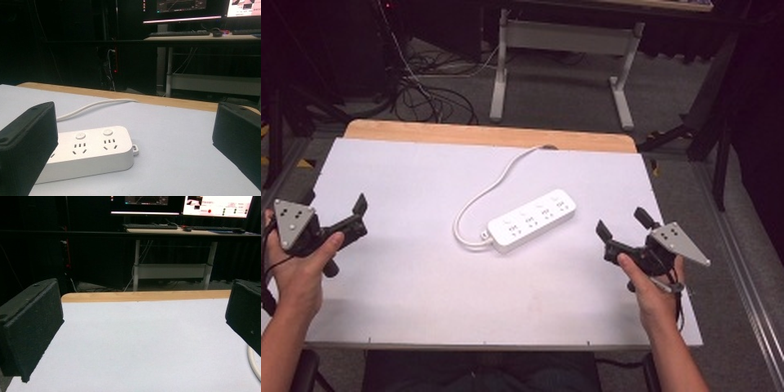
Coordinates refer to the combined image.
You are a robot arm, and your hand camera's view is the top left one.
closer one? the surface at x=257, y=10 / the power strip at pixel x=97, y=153 the power strip at pixel x=97, y=153
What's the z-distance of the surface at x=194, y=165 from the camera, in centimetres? 25.5 centimetres
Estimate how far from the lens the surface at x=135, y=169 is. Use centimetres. 24.5 centimetres
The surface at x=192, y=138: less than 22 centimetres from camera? nope
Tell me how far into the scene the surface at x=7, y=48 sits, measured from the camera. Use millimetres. 1091 millimetres
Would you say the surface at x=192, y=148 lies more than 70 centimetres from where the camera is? nope
